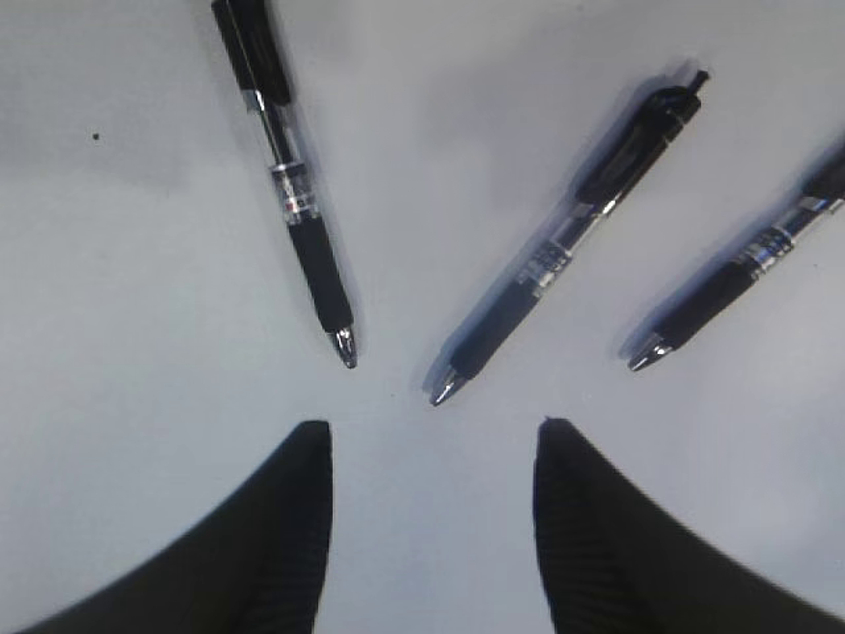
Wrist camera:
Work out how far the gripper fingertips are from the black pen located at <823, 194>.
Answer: The black pen located at <823, 194> is 195 millimeters away.
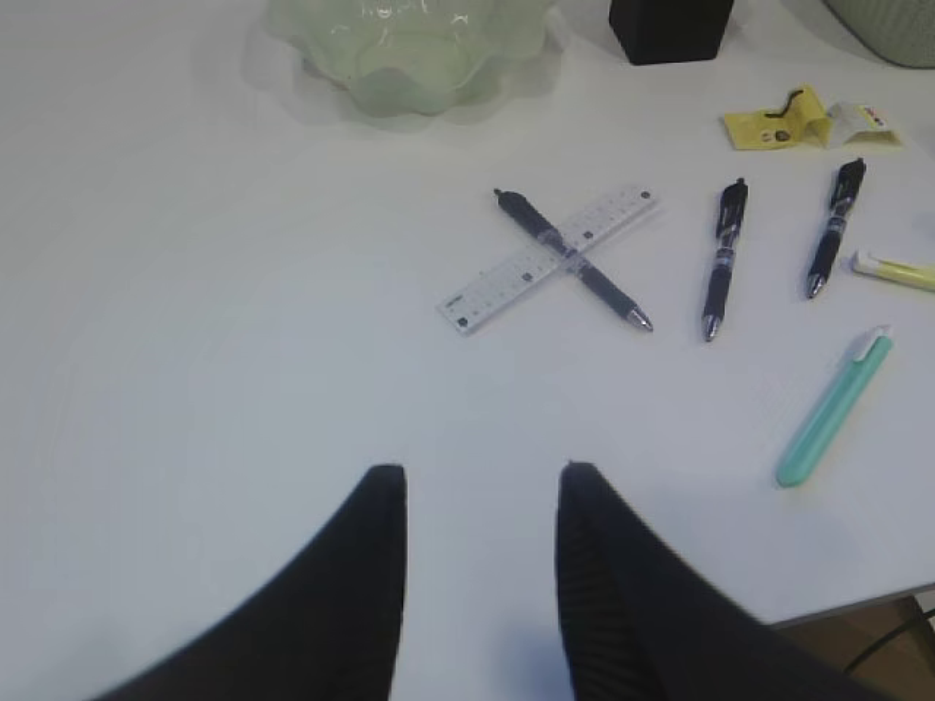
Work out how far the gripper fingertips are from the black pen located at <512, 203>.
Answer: The black pen located at <512, 203> is 374 millimeters away.
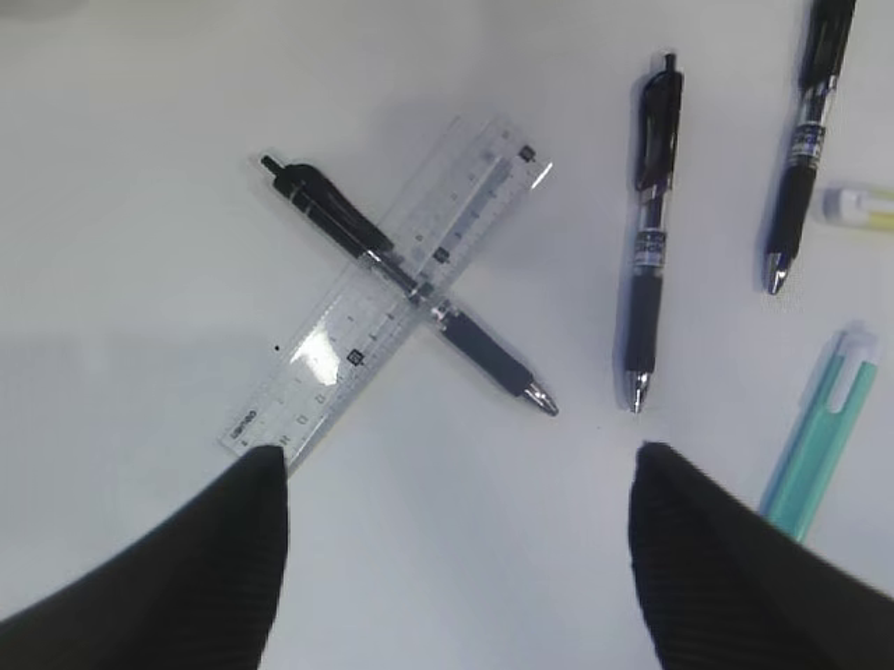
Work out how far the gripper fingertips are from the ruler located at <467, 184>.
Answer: The ruler located at <467, 184> is 170 millimeters away.
